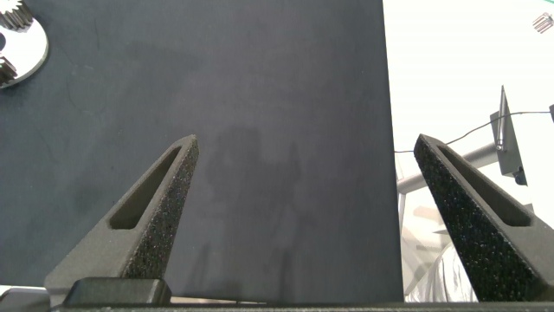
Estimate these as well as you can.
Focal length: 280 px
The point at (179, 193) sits 0.104 meters from the camera.
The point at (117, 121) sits 0.383 meters from the camera.
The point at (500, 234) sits 0.075 meters from the camera.
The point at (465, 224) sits 0.090 meters from the camera.
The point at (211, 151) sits 0.399 meters from the camera.
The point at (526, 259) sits 0.067 meters from the camera.
